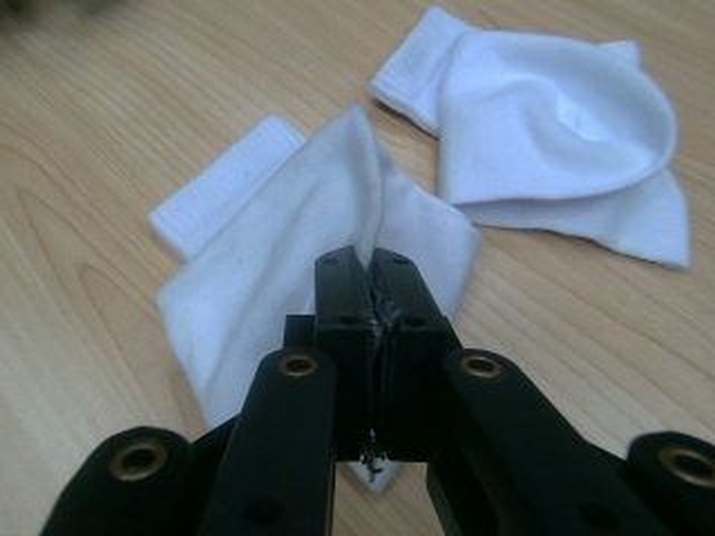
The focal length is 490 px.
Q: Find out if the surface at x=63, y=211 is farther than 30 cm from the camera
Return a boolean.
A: false
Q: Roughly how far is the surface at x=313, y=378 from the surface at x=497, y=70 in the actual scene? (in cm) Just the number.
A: 17.7
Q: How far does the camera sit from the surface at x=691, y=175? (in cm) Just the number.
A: 21.3
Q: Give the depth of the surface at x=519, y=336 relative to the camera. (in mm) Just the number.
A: 176
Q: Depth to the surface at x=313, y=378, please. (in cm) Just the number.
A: 7.0
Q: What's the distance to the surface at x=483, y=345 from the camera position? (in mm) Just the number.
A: 174
